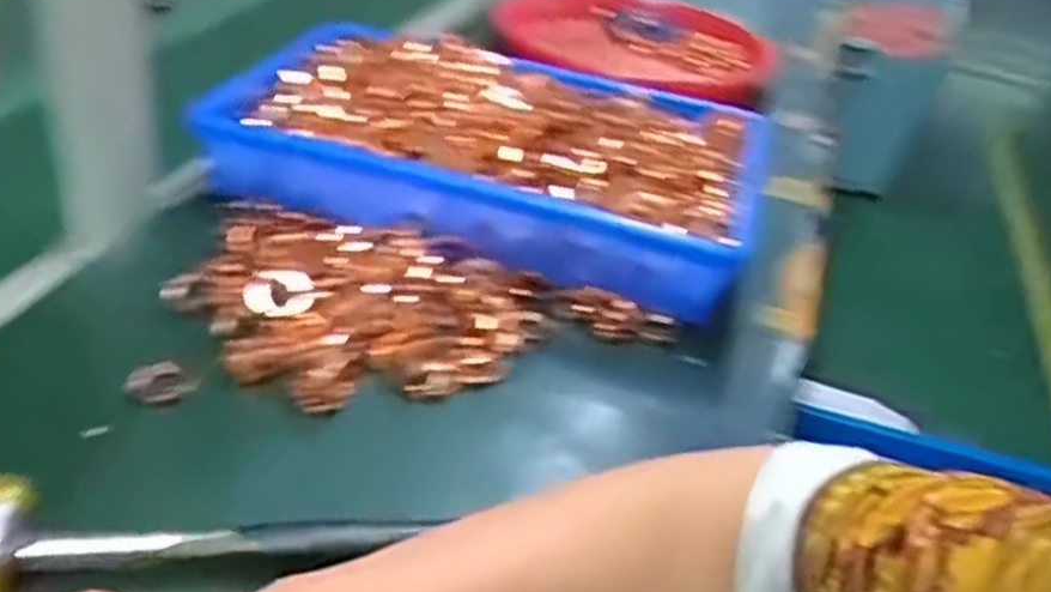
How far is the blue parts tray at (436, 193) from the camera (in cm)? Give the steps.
Edge pixels: (187, 109), (755, 241)
Actual size: about 41.6 cm
Apparent size = sqrt((755 - 187)^2 + (241 - 109)^2) = 583 px
Focal length: about 930 px
Depth = focal length * actual size / apparent size = 930 * 41.6 / 583 = 66.4 cm
